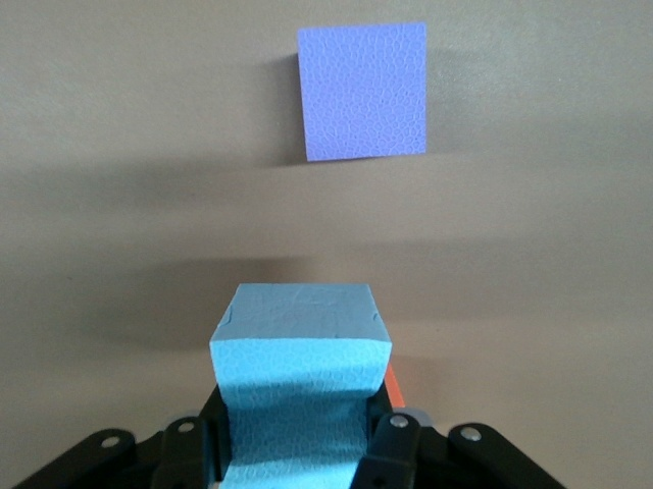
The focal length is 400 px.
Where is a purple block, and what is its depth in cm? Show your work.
Position in the image: (364, 92)
Edges: (361, 26), (367, 157)
Size in the image = sqrt((367 - 361)^2 + (157 - 26)^2) = 131 px
True size ≈ 5.8 cm
Distance = focal length * true size / size in the image = 400 * 5.8 / 131 = 17.7 cm
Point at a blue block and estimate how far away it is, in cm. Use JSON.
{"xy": [298, 351], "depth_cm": 12.2}
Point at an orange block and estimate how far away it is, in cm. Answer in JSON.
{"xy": [395, 385], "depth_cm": 28.2}
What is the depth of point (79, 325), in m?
0.273
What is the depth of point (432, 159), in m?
0.256
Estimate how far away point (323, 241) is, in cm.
26.8
